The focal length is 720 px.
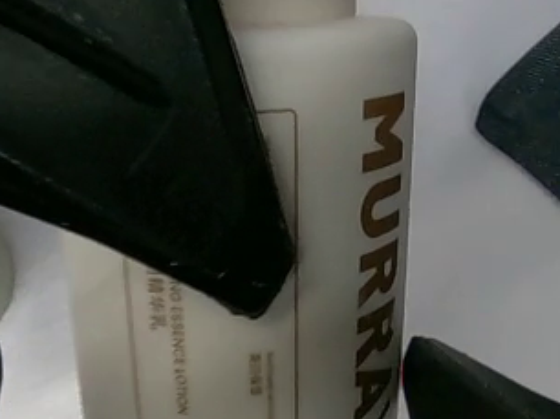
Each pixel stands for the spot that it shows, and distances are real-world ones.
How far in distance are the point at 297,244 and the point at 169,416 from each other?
0.128 ft

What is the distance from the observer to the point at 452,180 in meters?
0.347

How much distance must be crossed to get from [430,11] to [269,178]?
0.286 meters

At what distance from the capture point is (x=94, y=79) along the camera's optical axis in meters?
0.097

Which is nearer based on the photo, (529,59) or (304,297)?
(304,297)

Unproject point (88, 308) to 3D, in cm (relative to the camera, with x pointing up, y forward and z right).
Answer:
(-1.8, 12.6, -3.5)

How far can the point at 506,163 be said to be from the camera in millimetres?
350

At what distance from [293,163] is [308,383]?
0.040 metres

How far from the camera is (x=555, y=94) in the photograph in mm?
307

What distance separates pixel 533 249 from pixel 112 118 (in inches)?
10.96

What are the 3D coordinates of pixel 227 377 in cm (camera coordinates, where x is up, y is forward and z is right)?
(-2.9, 12.2, -0.9)

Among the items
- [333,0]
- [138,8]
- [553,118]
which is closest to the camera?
[138,8]

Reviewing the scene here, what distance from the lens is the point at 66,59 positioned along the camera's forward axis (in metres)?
0.096

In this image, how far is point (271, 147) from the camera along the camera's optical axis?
111 millimetres

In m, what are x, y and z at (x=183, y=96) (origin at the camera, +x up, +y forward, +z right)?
(0.016, 0.100, -0.014)

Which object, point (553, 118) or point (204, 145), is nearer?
point (204, 145)

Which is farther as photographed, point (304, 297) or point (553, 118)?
point (553, 118)

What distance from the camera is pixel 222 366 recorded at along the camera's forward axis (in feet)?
0.397

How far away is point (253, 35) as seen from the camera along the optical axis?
10.9 cm

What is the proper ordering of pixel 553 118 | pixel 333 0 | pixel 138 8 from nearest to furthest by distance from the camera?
pixel 138 8 → pixel 333 0 → pixel 553 118

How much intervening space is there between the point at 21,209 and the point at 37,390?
0.243 meters

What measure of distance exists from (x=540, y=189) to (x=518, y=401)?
25.7cm

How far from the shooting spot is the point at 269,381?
12.3 centimetres
